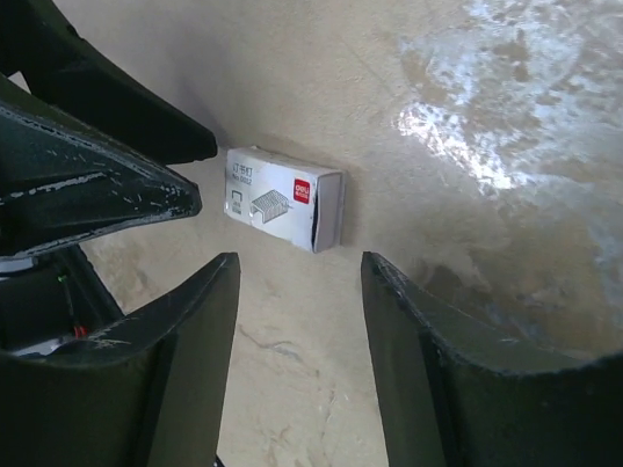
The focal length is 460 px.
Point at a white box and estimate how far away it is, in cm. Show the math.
Location: (287, 197)
Endpoints: (273, 234), (294, 160)
Apparent size = √((294 - 273)² + (234 - 160)²) = 77 px
Actual size ≈ 3.2 cm
Distance = focal length · actual size / apparent size = 460 · 3.2 / 77 = 19.1 cm
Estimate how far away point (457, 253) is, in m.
0.147
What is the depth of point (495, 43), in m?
0.128
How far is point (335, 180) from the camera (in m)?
0.173
